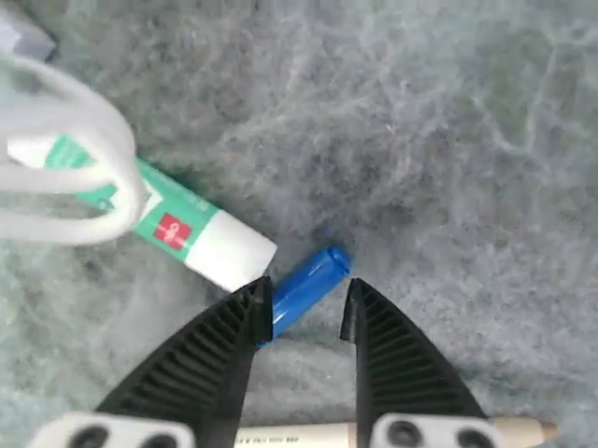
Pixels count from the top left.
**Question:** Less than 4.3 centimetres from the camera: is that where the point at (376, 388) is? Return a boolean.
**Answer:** false

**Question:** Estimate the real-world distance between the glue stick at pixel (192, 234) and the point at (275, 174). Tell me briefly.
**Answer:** I get 3.1 centimetres.

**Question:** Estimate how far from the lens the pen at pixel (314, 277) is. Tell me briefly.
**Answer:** 12.7 centimetres, roughly.

